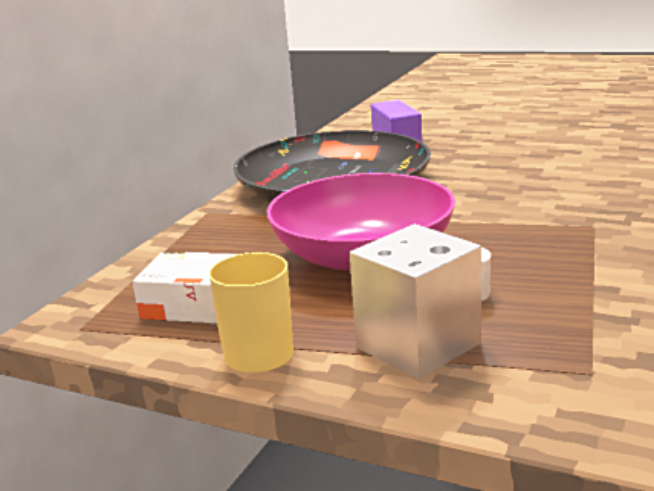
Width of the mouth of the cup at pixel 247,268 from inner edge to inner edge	5.0 centimeters
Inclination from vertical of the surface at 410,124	1 deg
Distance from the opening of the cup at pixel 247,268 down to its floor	6.0 centimeters
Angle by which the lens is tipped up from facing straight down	67 deg
